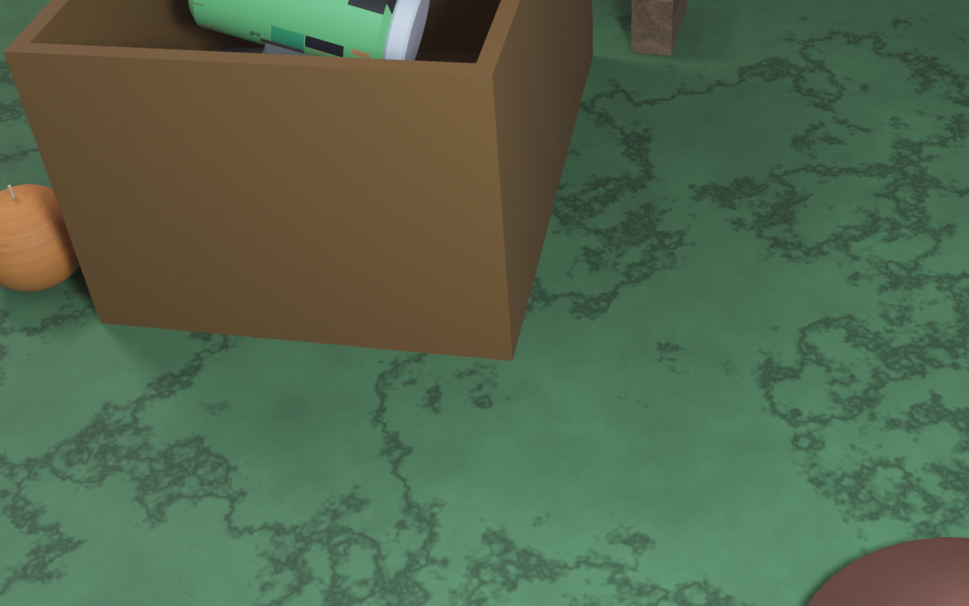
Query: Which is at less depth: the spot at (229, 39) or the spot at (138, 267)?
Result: the spot at (138, 267)
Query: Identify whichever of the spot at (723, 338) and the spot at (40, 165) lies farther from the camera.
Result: the spot at (40, 165)
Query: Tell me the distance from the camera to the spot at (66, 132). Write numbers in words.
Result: seventy-nine centimetres
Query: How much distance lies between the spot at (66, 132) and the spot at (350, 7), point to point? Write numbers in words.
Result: twenty centimetres
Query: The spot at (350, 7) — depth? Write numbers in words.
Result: eighty-four centimetres
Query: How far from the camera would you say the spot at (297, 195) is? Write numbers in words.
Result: seventy-nine centimetres
